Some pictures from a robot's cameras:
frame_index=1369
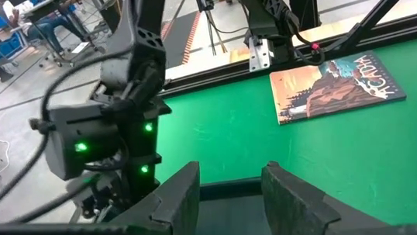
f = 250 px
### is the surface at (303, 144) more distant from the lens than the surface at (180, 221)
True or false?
True

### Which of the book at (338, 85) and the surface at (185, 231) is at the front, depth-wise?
The surface at (185, 231)

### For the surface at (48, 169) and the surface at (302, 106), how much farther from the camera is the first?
71.1 inches

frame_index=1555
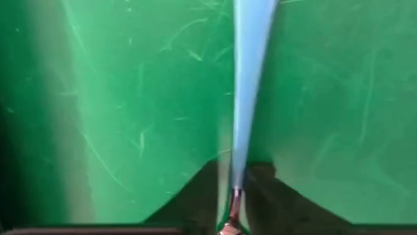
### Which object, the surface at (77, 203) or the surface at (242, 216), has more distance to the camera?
The surface at (77, 203)

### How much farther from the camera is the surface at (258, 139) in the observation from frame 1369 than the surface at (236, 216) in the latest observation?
14.6 inches

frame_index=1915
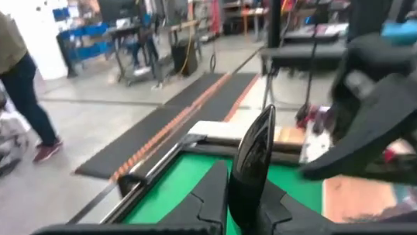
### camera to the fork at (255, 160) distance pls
3.3 inches

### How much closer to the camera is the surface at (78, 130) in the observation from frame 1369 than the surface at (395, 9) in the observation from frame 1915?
17.2 inches

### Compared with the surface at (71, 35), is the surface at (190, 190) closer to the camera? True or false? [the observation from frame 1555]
True

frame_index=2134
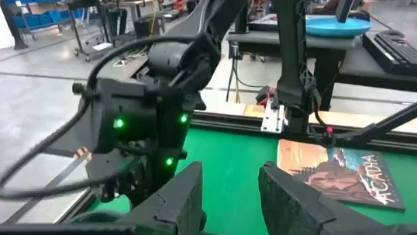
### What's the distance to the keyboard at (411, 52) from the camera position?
34.4 inches

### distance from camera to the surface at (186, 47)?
10.9 inches

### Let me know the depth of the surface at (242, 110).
29.8 inches

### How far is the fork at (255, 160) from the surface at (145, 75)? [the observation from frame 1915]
187.9 inches

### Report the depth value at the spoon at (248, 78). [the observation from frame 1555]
3.5 inches

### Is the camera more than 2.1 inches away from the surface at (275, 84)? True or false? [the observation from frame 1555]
True

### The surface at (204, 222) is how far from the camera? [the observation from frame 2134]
15.9 inches

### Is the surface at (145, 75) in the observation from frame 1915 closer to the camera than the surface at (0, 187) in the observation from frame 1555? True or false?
False

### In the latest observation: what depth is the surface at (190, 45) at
10.9 inches

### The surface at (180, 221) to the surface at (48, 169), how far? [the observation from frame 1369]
107.0 inches

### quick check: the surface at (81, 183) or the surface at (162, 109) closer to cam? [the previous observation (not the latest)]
The surface at (81, 183)

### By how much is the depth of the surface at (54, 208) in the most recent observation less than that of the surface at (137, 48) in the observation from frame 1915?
125.4 inches

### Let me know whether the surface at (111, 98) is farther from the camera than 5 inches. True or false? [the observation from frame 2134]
True

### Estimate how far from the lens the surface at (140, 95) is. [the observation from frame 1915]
152.7 inches

